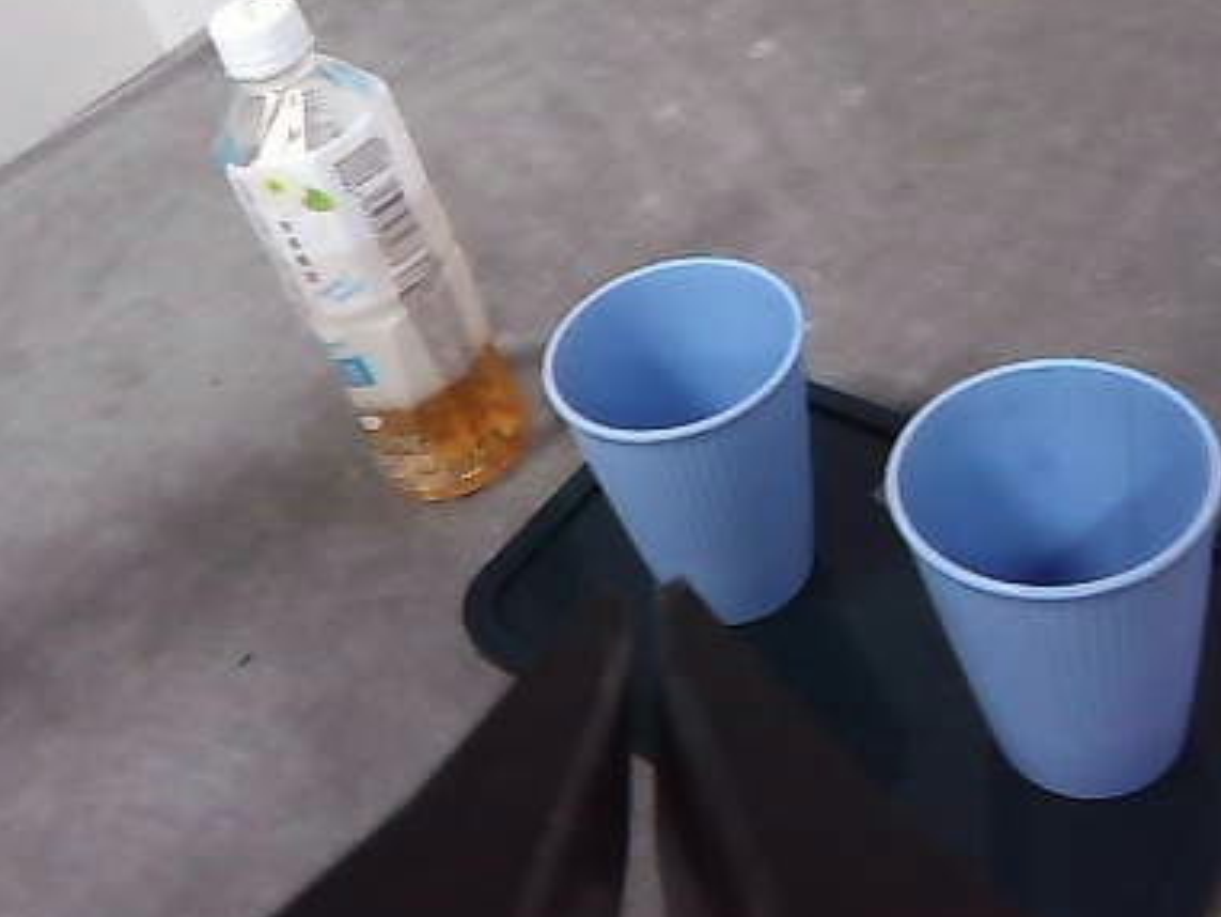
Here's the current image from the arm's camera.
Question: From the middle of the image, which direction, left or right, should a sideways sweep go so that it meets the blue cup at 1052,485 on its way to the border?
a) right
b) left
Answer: a)

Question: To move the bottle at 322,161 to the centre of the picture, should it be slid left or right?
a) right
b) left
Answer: a)

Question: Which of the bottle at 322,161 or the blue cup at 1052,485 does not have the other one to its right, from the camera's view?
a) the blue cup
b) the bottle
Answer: a)

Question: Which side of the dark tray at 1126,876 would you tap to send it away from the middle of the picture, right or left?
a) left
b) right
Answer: a)

